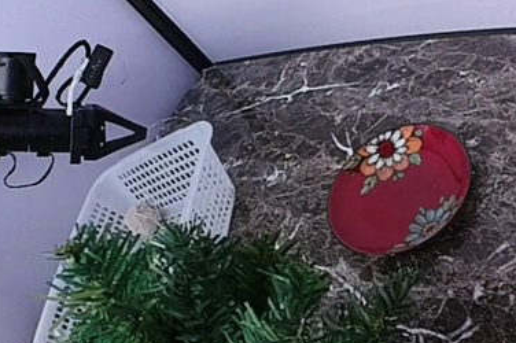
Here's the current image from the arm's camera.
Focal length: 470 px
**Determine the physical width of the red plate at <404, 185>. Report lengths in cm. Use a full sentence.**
The real width of the red plate at <404, 185> is roughly 15.4 centimeters.

